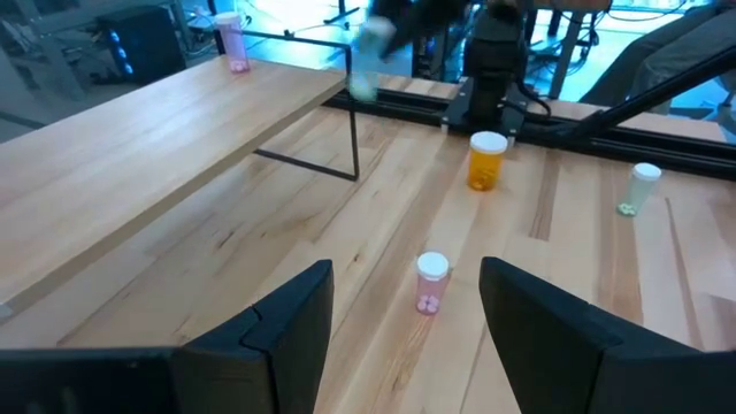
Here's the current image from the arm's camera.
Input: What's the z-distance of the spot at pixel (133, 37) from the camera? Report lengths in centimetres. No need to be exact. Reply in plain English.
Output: The z-distance from the camera to the spot at pixel (133, 37) is 277 centimetres.
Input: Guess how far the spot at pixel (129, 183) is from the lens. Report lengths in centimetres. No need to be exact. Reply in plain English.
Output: The spot at pixel (129, 183) sits 28 centimetres from the camera.
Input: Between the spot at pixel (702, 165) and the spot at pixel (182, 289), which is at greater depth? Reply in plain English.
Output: As for the spot at pixel (702, 165) and the spot at pixel (182, 289), the farther away is the spot at pixel (702, 165).
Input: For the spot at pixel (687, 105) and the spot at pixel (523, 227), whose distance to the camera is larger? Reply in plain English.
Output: Of the spot at pixel (687, 105) and the spot at pixel (523, 227), the one farther from the camera is the spot at pixel (687, 105).
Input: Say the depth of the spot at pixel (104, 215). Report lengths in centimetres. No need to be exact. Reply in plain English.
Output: The distance between the camera and the spot at pixel (104, 215) comes out to 25 centimetres.
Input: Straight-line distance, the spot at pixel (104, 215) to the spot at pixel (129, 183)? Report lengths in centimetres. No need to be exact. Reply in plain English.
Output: As the crow flies, the spot at pixel (104, 215) to the spot at pixel (129, 183) is 4 centimetres.
